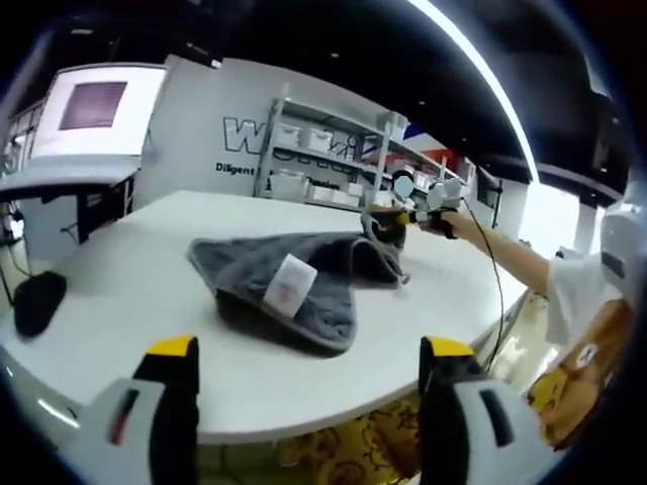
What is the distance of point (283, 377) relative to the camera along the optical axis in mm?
138

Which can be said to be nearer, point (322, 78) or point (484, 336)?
point (484, 336)

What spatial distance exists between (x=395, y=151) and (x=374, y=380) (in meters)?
3.792

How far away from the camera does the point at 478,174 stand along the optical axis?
1.585 m

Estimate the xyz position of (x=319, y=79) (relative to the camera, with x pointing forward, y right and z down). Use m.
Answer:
(2.516, 0.022, -2.472)

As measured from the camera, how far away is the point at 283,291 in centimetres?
17.2

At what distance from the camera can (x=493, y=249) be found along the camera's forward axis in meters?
0.364

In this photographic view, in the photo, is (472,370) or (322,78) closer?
(472,370)

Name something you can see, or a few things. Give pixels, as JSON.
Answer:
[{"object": "table", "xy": [121, 293]}]

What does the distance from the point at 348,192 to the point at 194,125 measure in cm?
222.2

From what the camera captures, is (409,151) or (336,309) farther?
(409,151)

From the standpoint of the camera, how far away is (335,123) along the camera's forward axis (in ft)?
8.614

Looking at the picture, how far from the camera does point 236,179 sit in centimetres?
256.6

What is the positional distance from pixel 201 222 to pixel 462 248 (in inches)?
50.40

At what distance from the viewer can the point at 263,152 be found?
255.7cm

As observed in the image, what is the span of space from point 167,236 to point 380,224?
49.3 centimetres

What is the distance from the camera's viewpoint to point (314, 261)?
318 millimetres

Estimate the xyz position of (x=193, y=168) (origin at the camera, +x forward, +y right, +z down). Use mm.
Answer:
(2239, -1583, -945)
